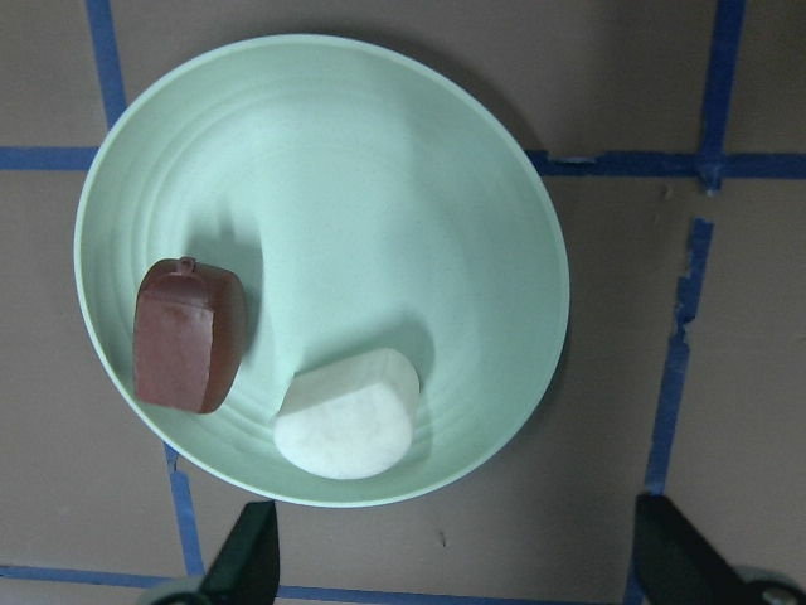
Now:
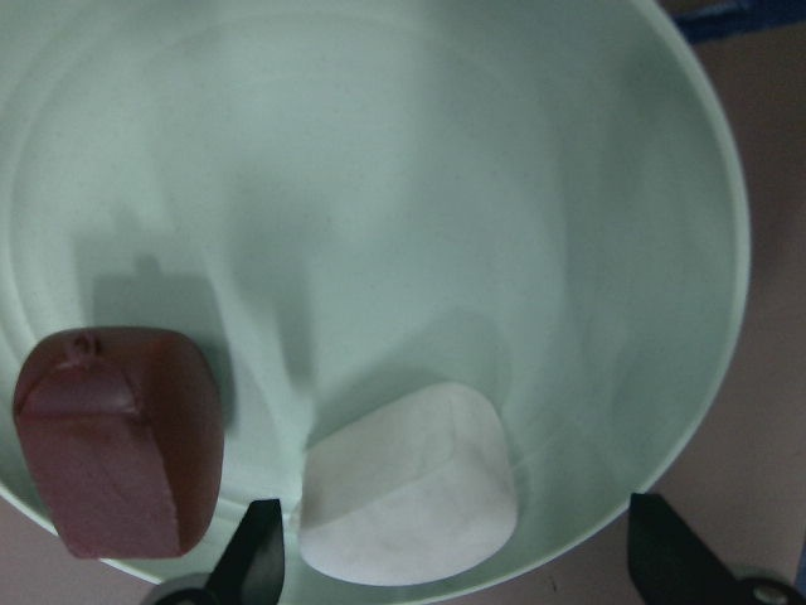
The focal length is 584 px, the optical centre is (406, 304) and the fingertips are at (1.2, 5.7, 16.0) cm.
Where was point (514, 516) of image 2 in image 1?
[410, 432]
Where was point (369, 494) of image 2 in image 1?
[324, 398]
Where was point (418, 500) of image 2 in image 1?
[353, 405]
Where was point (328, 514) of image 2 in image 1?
[296, 408]
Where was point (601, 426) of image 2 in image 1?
[484, 404]
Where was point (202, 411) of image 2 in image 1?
[238, 326]
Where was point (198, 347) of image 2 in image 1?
[244, 292]
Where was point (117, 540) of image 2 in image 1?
[166, 391]
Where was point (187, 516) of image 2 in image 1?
[212, 386]
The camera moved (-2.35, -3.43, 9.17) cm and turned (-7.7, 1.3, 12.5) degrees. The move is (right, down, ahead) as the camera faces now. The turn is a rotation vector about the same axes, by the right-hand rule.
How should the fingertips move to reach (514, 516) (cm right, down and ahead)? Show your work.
Same point in image 1: (410, 432)
Lens distortion: small
Without the rotation = (410, 432) rotated by (7.7, -1.3, -12.5) degrees = (416, 350)
Shift in y = 350 - 516 = -166 px
Pixels from centre = 350 - 304 = 46 px
Depth = (focal length × move down - pixels from centre × move ahead) / shift = (584 × (-3.43) - 46 × 9.17) / (-166) = (-2003.12 - 421.82) / (-166) = -2424.94 / (-166) = 14.6 cm
Right of the camera = (x - centre x) × depth / focal length = (514 - 406) × 14.6 / 584 = 2.7 cm
Down from the camera = (y - centre y) × depth / focal length = (516 - 304) × 14.6 / 584 = 5.3 cm
Offset = (right, down, depth) - fingertips = (2.7, 5.3, 14.6) - (1.2, 5.7, 16.0) = (1.5, -0.4, -1.4) cm
If I closed now, would that point be between the fingertips? yes
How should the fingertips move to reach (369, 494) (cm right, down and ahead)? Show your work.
Same point in image 1: (324, 398)
Lens distortion: small
Without the rotation = (324, 398) rotated by (7.7, -1.3, -12.5) degrees = (325, 336)
Shift in y = 336 - 494 = -158 px
Pixels from centre = 336 - 304 = 32 px
Depth = (focal length × move down - pixels from centre × move ahead) / shift = (584 × (-3.43) - 32 × 9.17) / (-158) = (-2003.12 - 293.44) / (-158) = -2296.56 / (-158) = 14.5 cm
Right of the camera = (x - centre x) × depth / focal length = (369 - 406) × 14.5 / 584 = -0.9 cm
Down from the camera = (y - centre y) × depth / focal length = (494 - 304) × 14.5 / 584 = 4.7 cm
Offset = (right, down, depth) - fingertips = (-0.9, 4.7, 14.5) - (1.2, 5.7, 16.0) = (-2.1, -1.0, -1.5) cm
If I closed now, would that point be between the fingertips? maybe
